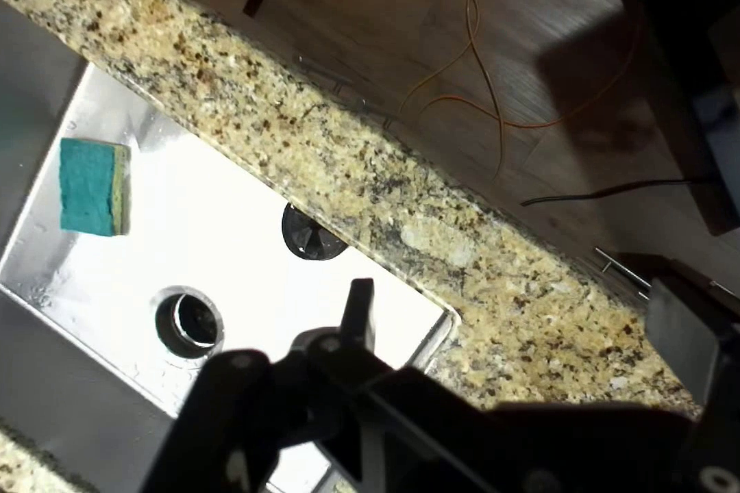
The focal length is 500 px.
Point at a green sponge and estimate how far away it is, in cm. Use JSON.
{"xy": [93, 159], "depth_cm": 59.7}
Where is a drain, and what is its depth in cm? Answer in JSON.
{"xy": [188, 320], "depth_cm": 66.4}
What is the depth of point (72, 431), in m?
0.580
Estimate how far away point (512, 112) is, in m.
1.203
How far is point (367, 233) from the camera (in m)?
0.417
